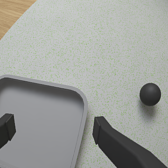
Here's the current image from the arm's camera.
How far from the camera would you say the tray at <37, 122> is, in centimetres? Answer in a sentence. The camera sees the tray at <37, 122> at a depth of 25.7 cm.
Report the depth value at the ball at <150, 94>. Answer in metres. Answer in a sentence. The range from the camera to the ball at <150, 94> is 0.241 m.
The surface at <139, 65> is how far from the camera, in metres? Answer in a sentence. In this image, the depth of the surface at <139, 65> is roughly 0.307 m.
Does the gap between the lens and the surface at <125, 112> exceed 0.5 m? nope
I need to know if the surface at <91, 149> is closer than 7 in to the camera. nope
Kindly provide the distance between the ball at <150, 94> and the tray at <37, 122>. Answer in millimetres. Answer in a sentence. The distance of the ball at <150, 94> from the tray at <37, 122> is about 243 mm.
